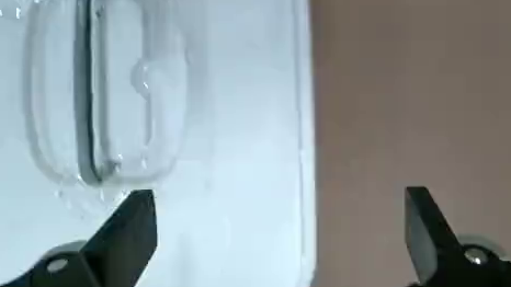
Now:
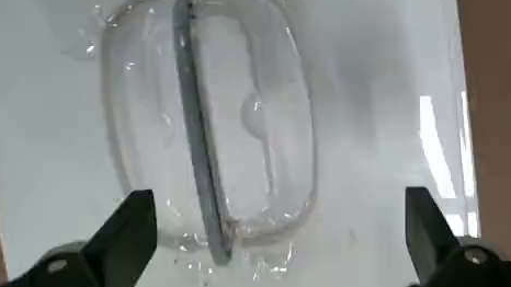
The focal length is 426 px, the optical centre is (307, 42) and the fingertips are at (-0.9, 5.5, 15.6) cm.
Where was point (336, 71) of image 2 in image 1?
[208, 51]
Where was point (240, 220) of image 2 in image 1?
[121, 162]
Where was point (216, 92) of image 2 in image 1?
[114, 56]
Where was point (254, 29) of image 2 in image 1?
[152, 10]
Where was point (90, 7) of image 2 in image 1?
out of view
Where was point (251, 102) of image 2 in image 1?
[140, 67]
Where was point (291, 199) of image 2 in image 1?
[163, 150]
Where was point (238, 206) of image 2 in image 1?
[120, 150]
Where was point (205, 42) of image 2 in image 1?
[110, 15]
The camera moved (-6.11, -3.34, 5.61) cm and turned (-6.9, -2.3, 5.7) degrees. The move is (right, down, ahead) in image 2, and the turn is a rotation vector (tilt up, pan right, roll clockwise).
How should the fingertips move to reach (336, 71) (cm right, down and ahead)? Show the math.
In image 1: (208, 51)
Lens distortion: small
With the camera's turn undone = (208, 51) rotated by (6.9, 2.3, -5.7) degrees = (224, 9)
Shift in x = 224 - 336 = -112 px
Pixels from centre = 224 - 307 = -83 px
Depth = (focal length * move right - pixels from centre * move ahead) / shift = (426 * (-6.11) - (-83) * 5.61) / (-112) = (-2602.86 - (-465.63)) / (-112) = -2137.23 / (-112) = 19.1 cm
Right of the camera = (x - centre x) * depth / focal length = (336 - 307) * 19.1 / 426 = 1.3 cm
Down from the camera = (y - centre y) * depth / focal length = (71 - 42) * 19.1 / 426 = 1.3 cm
From the fingertips = (right, down, depth) - fingertips = (1.3, 1.3, 19.1) - (-0.9, 5.5, 15.6) = (2.2, -4.2, 3.5) cm
Between the fingers? no
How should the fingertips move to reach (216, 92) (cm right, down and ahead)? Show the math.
In image 1: (114, 56)
Lens distortion: small
With the camera's turn undone = (114, 56) rotated by (6.9, 2.3, -5.7) degrees = (134, 23)
Shift in x = 134 - 216 = -82 px
Pixels from centre = 134 - 307 = -173 px
Depth = (focal length * move right - pixels from centre * move ahead) / shift = (426 * (-6.11) - (-173) * 5.61) / (-82) = (-2602.86 - (-970.53)) / (-82) = -1632.33 / (-82) = 19.9 cm
Right of the camera = (x - centre x) * depth / focal length = (216 - 307) * 19.9 / 426 = -4.3 cm
Down from the camera = (y - centre y) * depth / focal length = (92 - 42) * 19.9 / 426 = 2.3 cm
From the fingertips = (right, down, depth) - fingertips = (-4.3, 2.3, 19.9) - (-0.9, 5.5, 15.6) = (-3.4, -3.2, 4.3) cm
Between the fingers? no
